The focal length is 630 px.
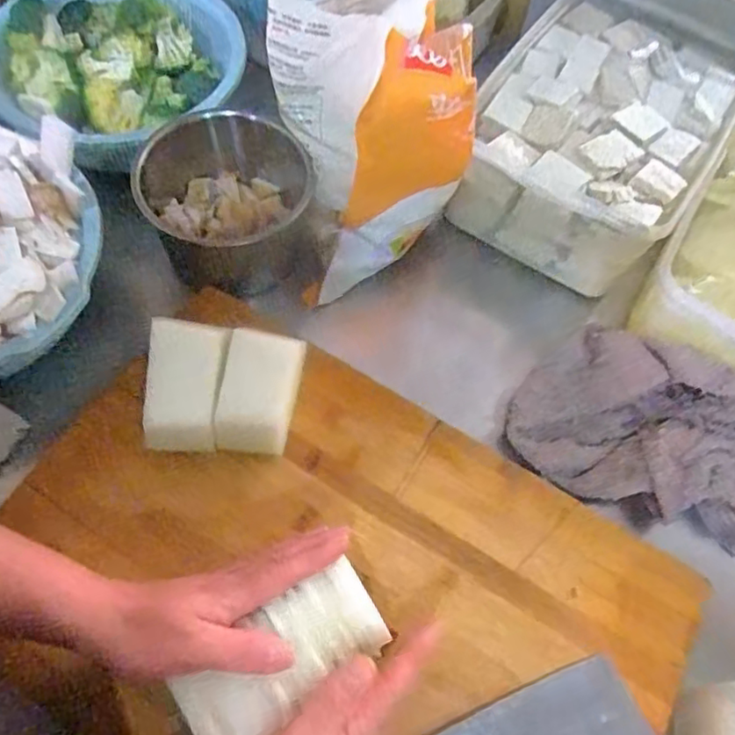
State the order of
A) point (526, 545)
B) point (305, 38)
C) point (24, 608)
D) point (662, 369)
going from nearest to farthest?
1. point (24, 608)
2. point (305, 38)
3. point (526, 545)
4. point (662, 369)

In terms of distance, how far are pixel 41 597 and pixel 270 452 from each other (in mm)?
172

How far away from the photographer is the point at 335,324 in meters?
0.557

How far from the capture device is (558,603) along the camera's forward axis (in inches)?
16.66

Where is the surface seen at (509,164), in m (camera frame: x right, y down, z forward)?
(0.113, -0.162, 0.505)

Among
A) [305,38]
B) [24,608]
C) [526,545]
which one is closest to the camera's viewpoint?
[24,608]

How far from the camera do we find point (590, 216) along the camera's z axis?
19.22 inches

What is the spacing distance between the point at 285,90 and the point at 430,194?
139 mm

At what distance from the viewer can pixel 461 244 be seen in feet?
2.001

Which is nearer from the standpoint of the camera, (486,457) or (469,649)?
(469,649)

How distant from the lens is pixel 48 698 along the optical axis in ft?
1.113

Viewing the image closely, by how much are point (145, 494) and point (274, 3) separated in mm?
328

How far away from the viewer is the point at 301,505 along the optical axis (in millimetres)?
434

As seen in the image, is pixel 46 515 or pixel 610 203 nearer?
pixel 46 515

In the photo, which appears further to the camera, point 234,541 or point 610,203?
point 610,203

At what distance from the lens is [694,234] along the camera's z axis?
530mm

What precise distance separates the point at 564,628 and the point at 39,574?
12.69 inches

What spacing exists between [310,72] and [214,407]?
23.2 cm

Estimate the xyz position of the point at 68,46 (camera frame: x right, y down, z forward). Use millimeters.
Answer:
(-256, -276, 534)

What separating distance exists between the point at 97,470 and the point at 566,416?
13.75 inches

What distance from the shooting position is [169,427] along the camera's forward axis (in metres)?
0.402

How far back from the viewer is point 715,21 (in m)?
0.599

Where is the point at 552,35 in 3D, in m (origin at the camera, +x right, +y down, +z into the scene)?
(0.171, -0.307, 0.589)
